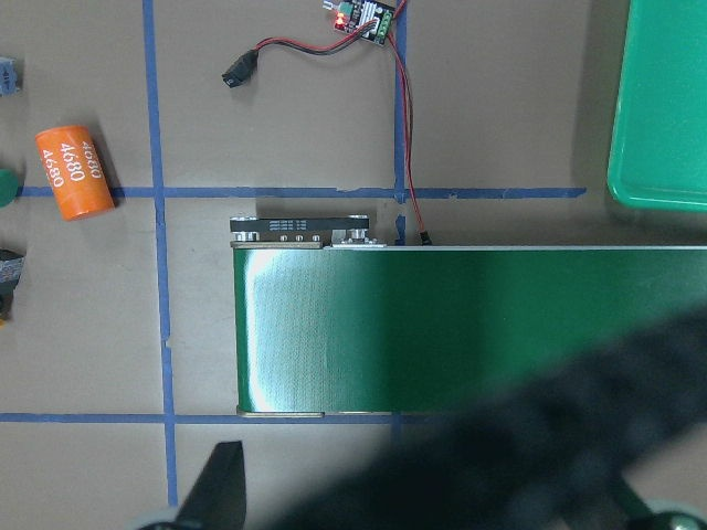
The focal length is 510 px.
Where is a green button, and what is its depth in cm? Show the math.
Location: (8, 181)
Endpoints: (9, 170), (9, 203)
Span in pixels = 203 − 170 = 33 px
Actual span ≈ 3.2 cm
Depth = focal length × actual span / span in pixels = 510 × 3.2 / 33 = 49.5 cm
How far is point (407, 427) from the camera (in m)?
0.543
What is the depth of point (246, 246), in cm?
44.5
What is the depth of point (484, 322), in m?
0.451
